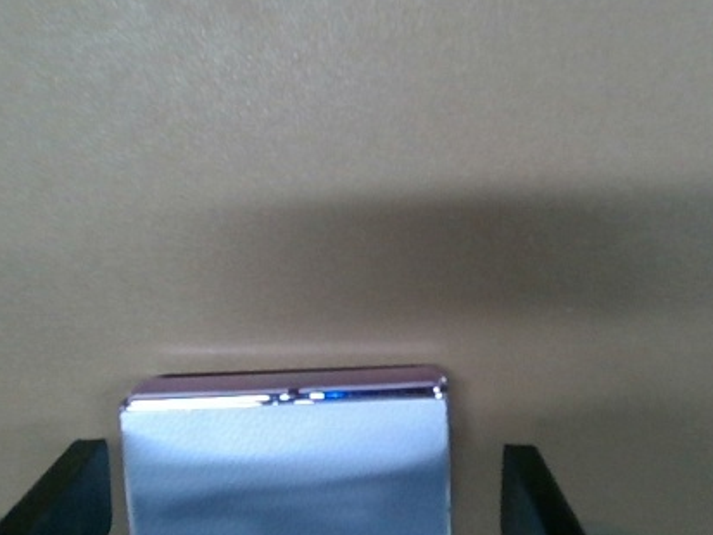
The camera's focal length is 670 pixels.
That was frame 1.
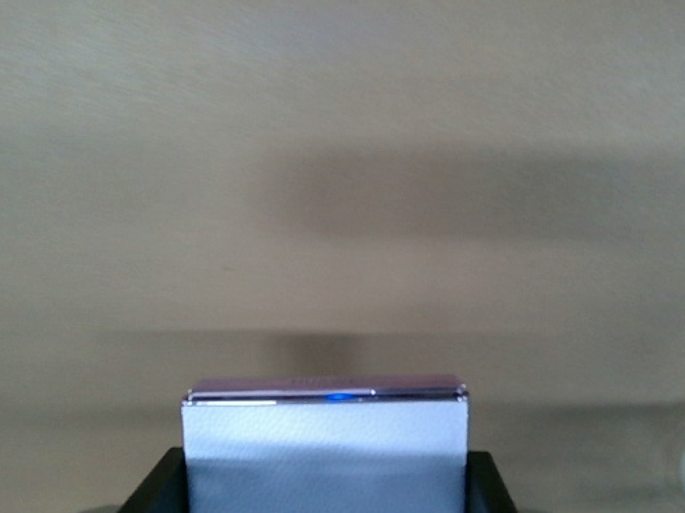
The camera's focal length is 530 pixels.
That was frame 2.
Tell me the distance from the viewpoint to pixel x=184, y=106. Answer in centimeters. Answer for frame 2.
17.7 cm
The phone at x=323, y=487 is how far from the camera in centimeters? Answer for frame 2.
13.8 cm
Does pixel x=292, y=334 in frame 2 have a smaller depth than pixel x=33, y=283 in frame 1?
no
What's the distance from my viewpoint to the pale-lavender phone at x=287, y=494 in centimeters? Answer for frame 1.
15.8 cm
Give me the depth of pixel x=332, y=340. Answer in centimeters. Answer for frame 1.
16.5 cm
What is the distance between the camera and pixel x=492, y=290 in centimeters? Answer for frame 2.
19.1 cm
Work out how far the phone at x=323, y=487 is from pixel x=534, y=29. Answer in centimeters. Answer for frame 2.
15.4 cm
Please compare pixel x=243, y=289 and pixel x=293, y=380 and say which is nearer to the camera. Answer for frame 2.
pixel x=293, y=380
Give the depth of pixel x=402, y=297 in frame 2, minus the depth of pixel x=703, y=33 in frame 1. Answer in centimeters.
4.4 cm
